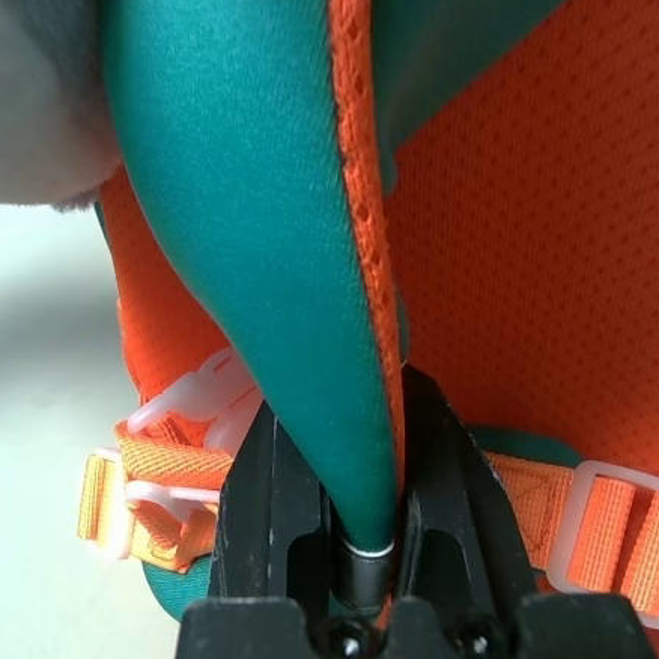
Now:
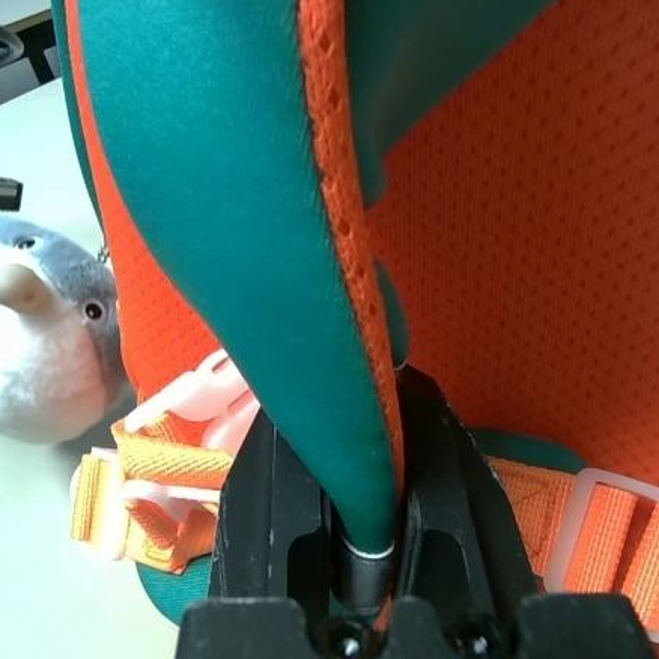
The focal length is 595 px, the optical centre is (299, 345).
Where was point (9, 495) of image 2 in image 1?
[10, 500]
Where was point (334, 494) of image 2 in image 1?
[335, 492]
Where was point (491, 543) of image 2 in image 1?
on the gripper
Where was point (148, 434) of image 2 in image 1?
[150, 434]
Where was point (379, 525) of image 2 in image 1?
[380, 522]
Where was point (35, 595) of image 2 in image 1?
[38, 599]
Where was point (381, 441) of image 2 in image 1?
[384, 438]
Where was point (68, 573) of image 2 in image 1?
[70, 577]
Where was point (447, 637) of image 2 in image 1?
on the gripper
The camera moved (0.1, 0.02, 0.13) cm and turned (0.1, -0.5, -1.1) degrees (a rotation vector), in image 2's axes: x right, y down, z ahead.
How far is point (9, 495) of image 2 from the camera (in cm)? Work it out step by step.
Same point in image 1: (10, 500)
Lens distortion: small
With the camera's turn undone = (10, 500) rotated by (-0.1, 0.5, 1.1) degrees = (13, 495)
Parallax in x = 13 - 9 = 4 px, too small to triangulate
Depth ≈ 27.4 cm
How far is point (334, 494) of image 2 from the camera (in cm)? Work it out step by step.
Same point in image 1: (335, 492)
Lens distortion: small
With the camera's turn undone = (335, 492) rotated by (-0.1, 0.5, 1.1) degrees = (337, 494)
Parallax in x = 337 - 334 = 3 px, too small to triangulate
Depth ≈ 8.3 cm
